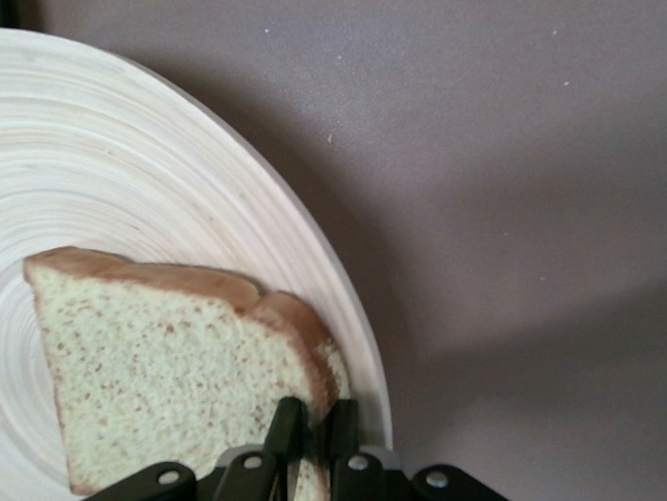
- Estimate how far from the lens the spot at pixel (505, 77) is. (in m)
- Approximately 0.16 metres.
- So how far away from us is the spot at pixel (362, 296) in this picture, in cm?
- Roughly 19 centimetres from the viewpoint.
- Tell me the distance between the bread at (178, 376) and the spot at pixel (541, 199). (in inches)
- Roughly 6 inches.
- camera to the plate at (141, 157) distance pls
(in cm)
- Roughly 17 centimetres.
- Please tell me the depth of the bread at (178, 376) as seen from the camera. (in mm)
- 173 millimetres, roughly.
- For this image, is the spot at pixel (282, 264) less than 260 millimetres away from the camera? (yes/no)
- yes
